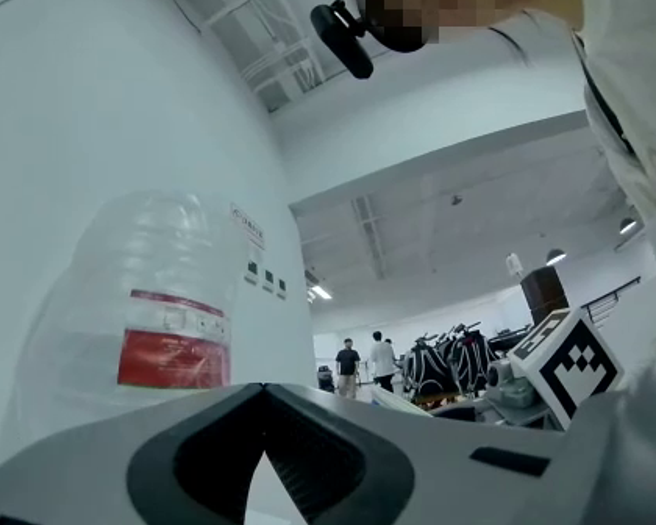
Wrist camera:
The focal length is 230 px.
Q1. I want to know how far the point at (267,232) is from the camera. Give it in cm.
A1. Around 118.6cm

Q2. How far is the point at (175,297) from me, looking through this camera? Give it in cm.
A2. Around 22.7cm

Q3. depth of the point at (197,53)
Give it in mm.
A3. Around 939mm

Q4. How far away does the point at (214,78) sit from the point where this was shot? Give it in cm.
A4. Around 107.3cm

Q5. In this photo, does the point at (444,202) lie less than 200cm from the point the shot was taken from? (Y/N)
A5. N

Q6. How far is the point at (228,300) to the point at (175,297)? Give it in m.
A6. Around 0.125m

